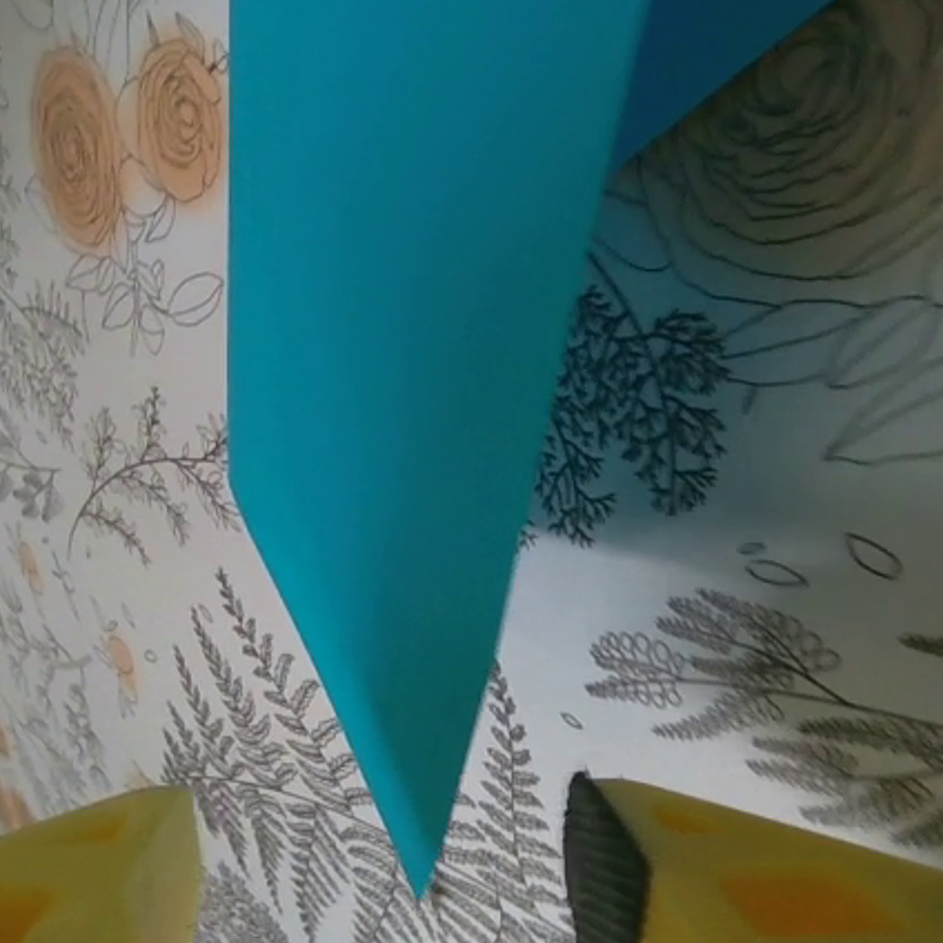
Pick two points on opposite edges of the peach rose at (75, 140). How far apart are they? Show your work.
True size ≈ 3.9 cm
Opposite edges: (70, 49), (83, 249)
Apparent size = √((83 − 70)² + (249 − 49)²) = 200 px
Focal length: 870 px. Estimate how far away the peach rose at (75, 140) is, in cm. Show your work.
Distance from the camera = focal length × true size ÷ apparent size = 870 × 3.9 ÷ 200 = 17.0 cm
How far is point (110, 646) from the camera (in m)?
0.242
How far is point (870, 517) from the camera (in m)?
0.084
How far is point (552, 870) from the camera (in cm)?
13.3
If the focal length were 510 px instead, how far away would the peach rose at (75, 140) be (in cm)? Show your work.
Distance from the camera = focal length × true size ÷ apparent size = 510 × 3.9 ÷ 200 = 9.9 cm
